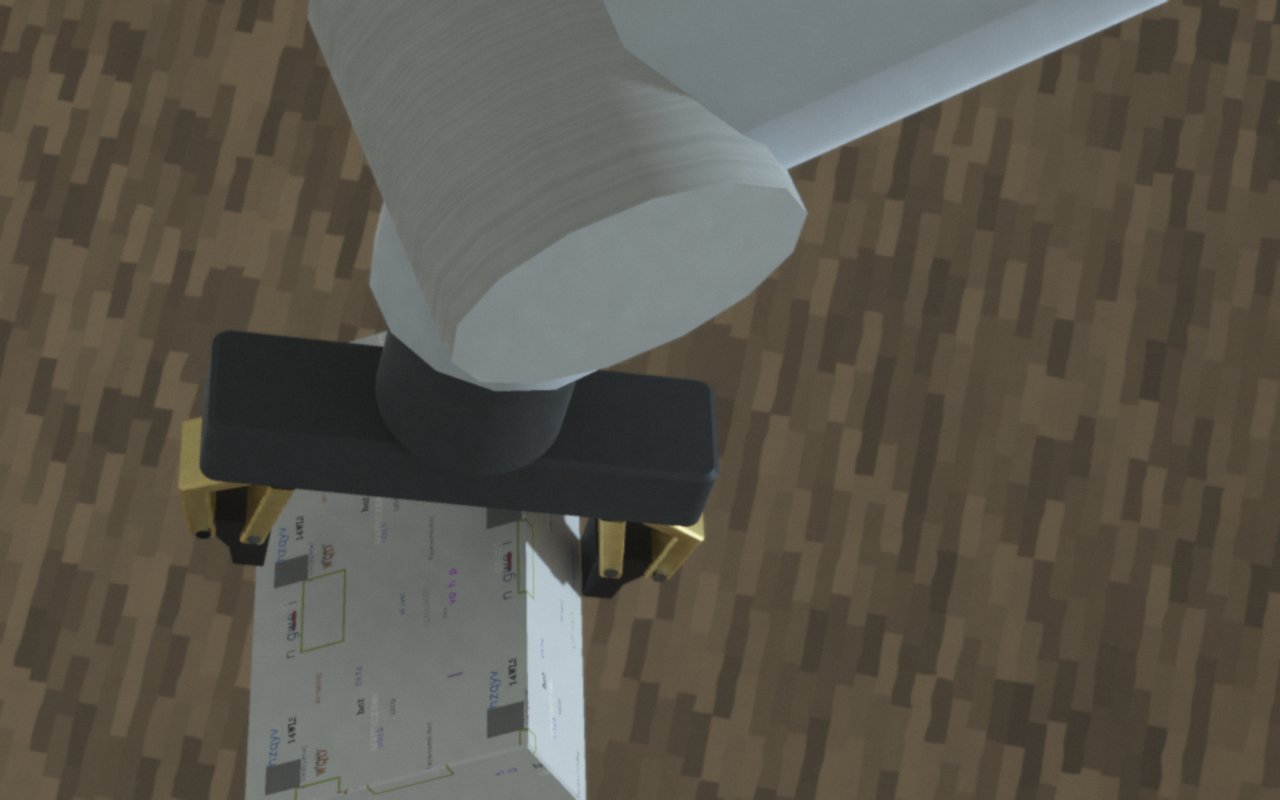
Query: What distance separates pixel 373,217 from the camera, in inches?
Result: Looks like 95.3 inches.
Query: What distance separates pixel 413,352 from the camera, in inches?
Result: Looks like 34.3 inches.
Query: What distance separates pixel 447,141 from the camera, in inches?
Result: Looks like 30.6 inches.
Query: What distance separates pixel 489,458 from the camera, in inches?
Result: Looks like 35.1 inches.
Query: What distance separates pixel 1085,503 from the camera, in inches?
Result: Looks like 90.4 inches.
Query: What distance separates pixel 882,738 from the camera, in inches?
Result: Looks like 88.8 inches.
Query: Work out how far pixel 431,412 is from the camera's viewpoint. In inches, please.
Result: 34.7 inches or so.
